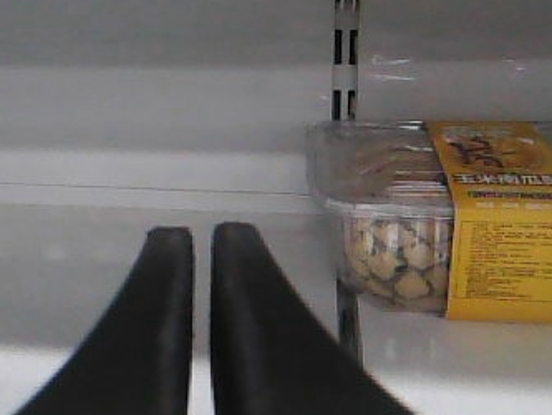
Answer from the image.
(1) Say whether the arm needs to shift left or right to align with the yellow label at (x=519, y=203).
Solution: right
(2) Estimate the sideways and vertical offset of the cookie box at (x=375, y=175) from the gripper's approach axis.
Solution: right by 4.8 inches, down by 7.1 inches
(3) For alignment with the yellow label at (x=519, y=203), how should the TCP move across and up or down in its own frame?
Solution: right by 7.6 inches, down by 6.6 inches
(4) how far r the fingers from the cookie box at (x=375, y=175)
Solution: 17.4 inches
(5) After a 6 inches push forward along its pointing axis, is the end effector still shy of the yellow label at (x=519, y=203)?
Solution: yes
